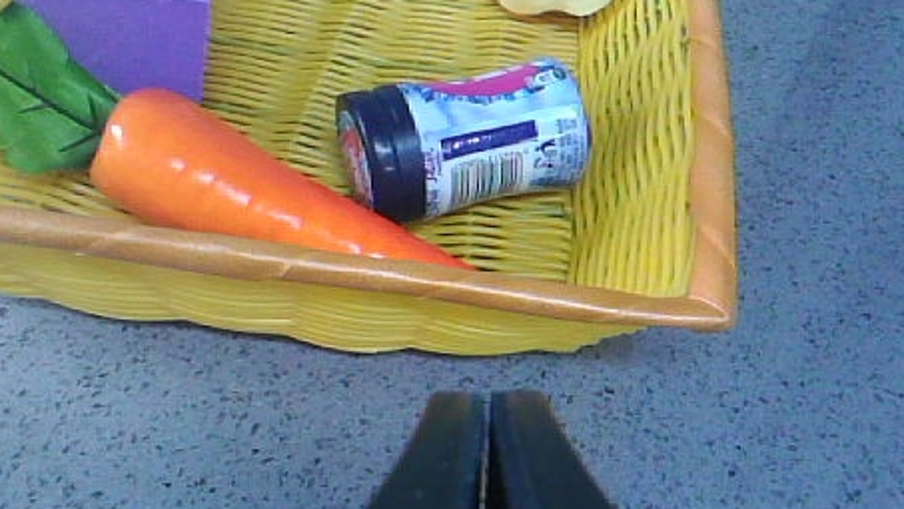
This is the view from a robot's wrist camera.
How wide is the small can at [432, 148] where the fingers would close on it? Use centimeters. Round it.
4 cm
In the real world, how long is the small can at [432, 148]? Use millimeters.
83 mm
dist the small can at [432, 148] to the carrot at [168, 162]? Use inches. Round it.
3 in
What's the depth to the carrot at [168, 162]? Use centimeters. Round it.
31 cm
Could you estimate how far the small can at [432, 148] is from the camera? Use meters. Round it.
0.32 m
